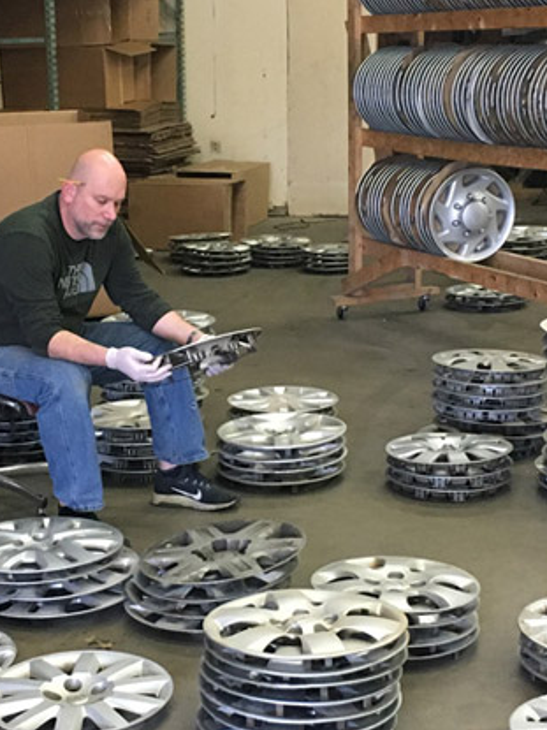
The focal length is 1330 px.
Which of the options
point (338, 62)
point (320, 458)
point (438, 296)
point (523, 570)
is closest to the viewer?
point (523, 570)

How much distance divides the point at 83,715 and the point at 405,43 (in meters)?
5.95

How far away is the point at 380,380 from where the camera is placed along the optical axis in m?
7.05

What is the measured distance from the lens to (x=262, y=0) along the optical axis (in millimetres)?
13183

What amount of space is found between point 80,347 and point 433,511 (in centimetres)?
151

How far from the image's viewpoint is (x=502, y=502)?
17.1 ft

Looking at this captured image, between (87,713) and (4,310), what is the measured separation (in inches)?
75.9

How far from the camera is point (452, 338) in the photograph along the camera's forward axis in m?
7.97

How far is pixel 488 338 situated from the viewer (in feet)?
25.9

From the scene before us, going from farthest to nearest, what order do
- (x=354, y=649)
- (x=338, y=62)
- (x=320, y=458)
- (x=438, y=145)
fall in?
(x=338, y=62) > (x=438, y=145) > (x=320, y=458) > (x=354, y=649)

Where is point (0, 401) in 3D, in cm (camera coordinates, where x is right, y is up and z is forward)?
(-98, -13, 481)

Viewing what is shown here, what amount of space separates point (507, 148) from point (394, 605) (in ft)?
12.1

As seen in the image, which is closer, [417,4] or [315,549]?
[315,549]

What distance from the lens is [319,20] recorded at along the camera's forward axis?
512 inches

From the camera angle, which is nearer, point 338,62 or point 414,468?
point 414,468

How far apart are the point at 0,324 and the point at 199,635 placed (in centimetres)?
156

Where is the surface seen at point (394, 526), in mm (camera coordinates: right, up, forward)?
(453, -604, 4947)

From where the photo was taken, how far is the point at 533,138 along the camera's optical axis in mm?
6647

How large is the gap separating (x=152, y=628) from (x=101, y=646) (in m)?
0.19

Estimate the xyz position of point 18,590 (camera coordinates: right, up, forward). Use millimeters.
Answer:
(-799, -706, 4178)

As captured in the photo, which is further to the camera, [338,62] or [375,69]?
[338,62]

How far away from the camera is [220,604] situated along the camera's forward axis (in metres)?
4.07

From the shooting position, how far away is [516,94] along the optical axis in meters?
6.68
